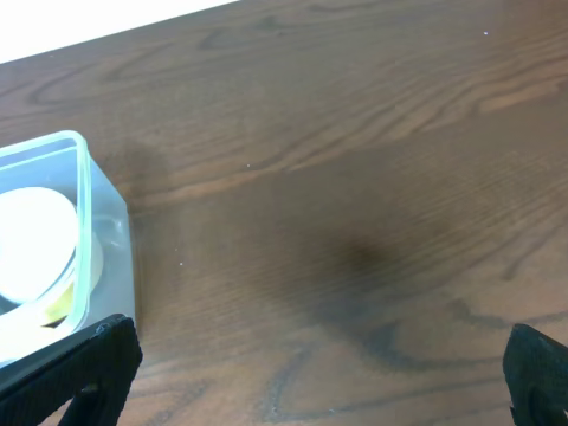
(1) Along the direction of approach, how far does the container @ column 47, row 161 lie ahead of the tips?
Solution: 242 mm or so.
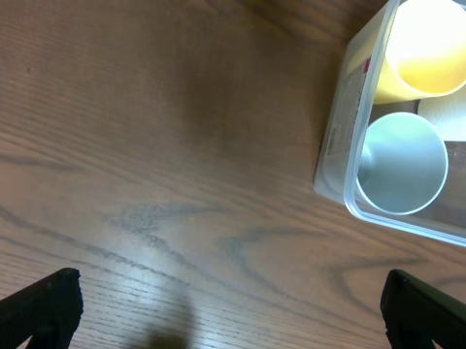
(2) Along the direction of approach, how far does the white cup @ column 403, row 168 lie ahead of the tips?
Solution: 178 mm or so.
